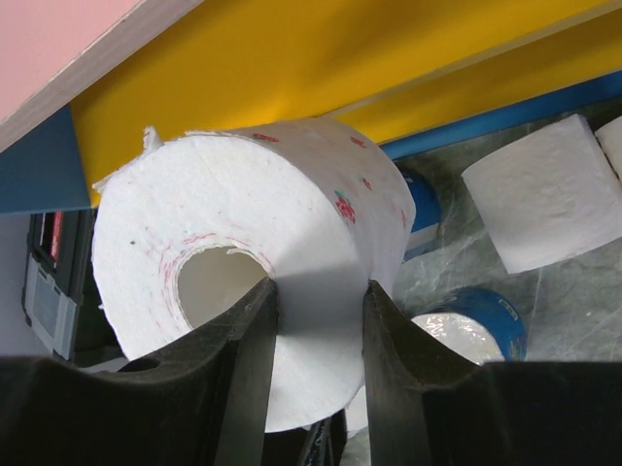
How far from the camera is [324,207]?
0.409 ft

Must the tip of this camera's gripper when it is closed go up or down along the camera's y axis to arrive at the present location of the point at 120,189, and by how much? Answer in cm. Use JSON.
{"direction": "up", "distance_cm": 3.2}

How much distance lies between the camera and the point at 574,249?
0.306 m

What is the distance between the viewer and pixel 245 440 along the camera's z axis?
9.6 cm

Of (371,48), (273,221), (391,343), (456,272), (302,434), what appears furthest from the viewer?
(456,272)

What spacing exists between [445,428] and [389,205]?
0.138m

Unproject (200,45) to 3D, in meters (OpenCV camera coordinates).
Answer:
(-0.071, -0.122, 0.277)

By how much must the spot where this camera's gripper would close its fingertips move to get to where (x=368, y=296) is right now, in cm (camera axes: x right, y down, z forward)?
(1.3, 0.0, -2.9)

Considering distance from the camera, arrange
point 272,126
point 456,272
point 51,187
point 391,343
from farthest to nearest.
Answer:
1. point 456,272
2. point 51,187
3. point 272,126
4. point 391,343

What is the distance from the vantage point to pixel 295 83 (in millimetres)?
235

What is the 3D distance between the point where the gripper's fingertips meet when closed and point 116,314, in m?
0.079

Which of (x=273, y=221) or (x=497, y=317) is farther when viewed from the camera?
(x=497, y=317)

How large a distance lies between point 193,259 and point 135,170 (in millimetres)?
35

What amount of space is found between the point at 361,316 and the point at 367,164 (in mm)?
72

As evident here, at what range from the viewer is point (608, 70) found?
0.254m

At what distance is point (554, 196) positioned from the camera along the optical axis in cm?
31.1

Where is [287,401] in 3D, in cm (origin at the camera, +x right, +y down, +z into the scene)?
(-0.8, 6.0, 15.2)

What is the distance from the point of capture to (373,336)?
99 millimetres

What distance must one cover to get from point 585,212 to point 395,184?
198mm

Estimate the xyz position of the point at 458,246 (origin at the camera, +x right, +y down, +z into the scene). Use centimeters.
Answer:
(16.7, 1.5, 46.9)

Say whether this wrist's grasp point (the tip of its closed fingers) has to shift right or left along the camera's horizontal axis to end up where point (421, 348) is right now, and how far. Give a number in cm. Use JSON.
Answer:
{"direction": "right", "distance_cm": 1.8}

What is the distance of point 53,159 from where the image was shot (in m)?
0.372

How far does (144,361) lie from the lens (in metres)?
0.077

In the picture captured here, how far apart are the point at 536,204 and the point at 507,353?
14.0 centimetres

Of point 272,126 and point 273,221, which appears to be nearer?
point 273,221
